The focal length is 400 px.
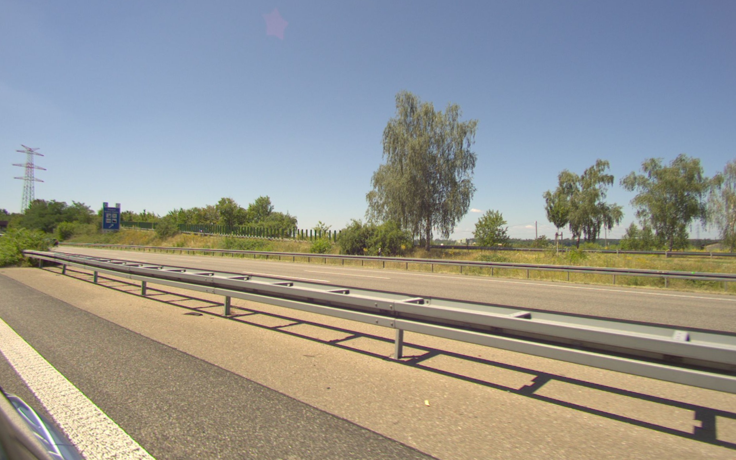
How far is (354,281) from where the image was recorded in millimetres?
16478

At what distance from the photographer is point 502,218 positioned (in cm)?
4229

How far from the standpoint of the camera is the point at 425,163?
33543 millimetres

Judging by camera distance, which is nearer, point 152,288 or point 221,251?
point 152,288

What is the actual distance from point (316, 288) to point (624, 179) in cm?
4166

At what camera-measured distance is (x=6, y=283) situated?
12.4 meters

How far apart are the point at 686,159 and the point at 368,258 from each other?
35.2 m

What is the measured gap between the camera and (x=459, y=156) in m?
34.4

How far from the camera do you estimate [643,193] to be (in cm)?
4173

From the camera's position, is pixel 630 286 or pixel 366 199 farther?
pixel 366 199

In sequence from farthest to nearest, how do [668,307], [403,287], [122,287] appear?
[403,287] > [122,287] > [668,307]

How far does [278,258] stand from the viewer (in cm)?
3990

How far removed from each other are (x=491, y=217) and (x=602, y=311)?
113 ft

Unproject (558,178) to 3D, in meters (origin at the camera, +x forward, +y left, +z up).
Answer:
(42.30, -19.94, 5.29)

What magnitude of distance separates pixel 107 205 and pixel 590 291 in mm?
87849

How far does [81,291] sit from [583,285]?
1924 cm

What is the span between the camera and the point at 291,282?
1521 cm

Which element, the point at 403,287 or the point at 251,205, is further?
the point at 251,205

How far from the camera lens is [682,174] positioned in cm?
4024

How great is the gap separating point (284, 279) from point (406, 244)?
20.7 metres

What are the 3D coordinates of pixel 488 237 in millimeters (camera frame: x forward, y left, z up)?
(41333, -12293, -689)

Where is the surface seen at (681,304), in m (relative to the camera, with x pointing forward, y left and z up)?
(11.90, -9.17, -2.11)

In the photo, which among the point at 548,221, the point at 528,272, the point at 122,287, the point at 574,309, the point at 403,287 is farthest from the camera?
the point at 548,221
